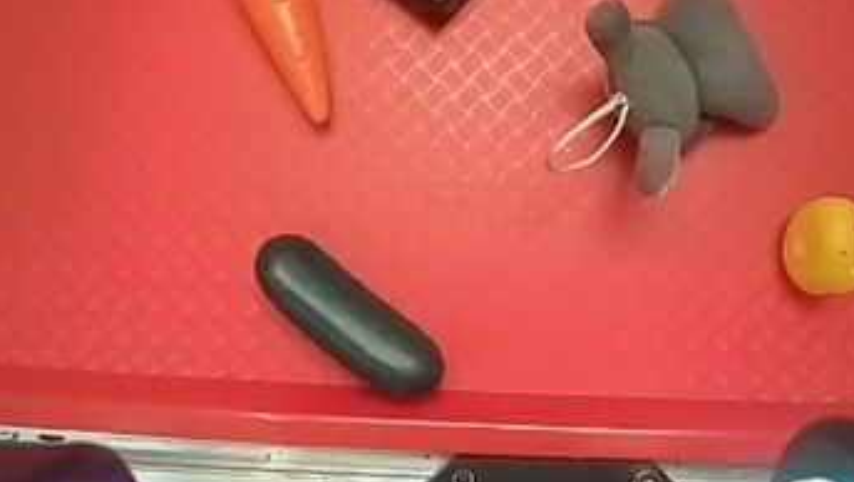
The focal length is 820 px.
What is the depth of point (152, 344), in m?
0.298
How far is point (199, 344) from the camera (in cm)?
29.6
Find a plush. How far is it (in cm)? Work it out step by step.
Pixel: (686, 68)
Edge pixels: (566, 134), (747, 30)
Apparent size = sqrt((747 - 566)**2 + (134 - 30)**2) = 209 px
True size ~ 7.2 cm
Distance from the camera = focal length * true size / apparent size = 820 * 7.2 / 209 = 28.2 cm
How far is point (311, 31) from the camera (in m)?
0.297
